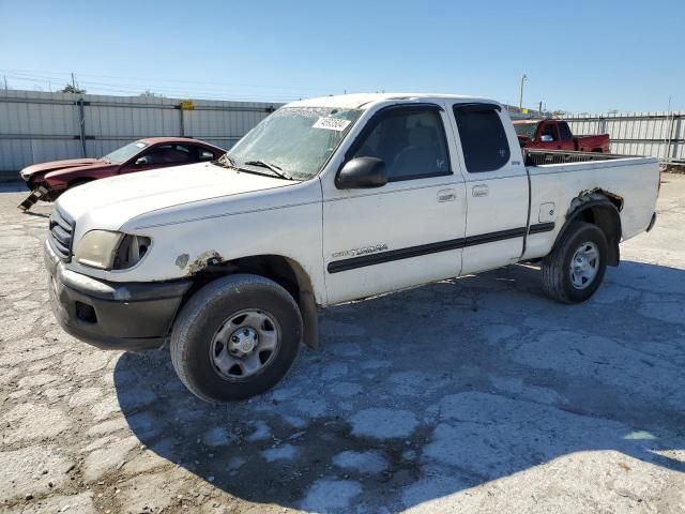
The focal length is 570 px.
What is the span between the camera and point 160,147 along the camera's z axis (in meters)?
10.5

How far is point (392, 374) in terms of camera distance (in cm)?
407

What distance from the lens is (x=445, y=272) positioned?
452cm

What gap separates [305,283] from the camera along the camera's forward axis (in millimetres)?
3855

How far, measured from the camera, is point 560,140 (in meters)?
14.7

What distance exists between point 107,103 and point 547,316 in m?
16.0

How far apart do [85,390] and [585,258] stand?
14.9 ft

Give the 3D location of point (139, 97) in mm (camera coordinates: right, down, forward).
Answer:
(-6339, -4967, 17891)

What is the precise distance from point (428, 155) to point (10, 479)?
3339 mm

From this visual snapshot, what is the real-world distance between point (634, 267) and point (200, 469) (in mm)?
5942

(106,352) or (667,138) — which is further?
(667,138)

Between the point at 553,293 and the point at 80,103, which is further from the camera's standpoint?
the point at 80,103

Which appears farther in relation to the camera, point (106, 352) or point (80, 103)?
point (80, 103)

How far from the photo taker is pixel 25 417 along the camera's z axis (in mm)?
3488

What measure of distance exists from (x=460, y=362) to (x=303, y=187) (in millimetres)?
1778

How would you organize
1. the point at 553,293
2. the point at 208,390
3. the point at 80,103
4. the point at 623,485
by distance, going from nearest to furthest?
the point at 623,485 < the point at 208,390 < the point at 553,293 < the point at 80,103

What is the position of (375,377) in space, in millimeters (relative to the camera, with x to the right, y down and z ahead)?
(229, 845, 4020)

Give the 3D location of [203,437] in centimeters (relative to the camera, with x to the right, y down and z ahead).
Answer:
(-79, 103, 328)

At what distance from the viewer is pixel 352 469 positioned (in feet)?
9.75

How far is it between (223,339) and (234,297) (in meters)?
0.30

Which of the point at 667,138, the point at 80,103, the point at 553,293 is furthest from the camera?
the point at 667,138

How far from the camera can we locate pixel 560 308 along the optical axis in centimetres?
546

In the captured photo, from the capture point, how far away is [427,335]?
4.79m
